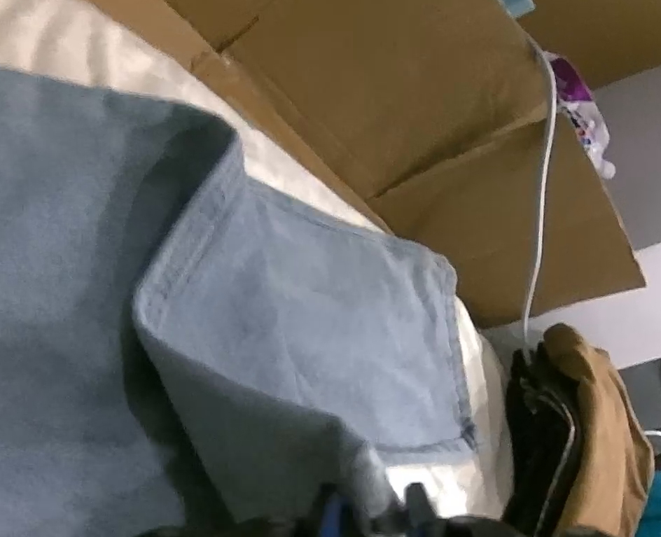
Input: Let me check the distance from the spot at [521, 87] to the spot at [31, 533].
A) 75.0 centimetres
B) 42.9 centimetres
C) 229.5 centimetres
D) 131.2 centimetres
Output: B
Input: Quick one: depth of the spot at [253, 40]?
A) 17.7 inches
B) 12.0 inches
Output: A
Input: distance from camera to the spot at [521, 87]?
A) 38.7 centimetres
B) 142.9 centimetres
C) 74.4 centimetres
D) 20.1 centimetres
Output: A
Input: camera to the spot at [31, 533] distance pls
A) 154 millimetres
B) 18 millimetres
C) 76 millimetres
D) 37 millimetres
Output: A
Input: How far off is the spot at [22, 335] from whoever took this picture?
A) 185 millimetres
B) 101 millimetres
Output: A
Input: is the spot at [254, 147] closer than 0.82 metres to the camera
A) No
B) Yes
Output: B
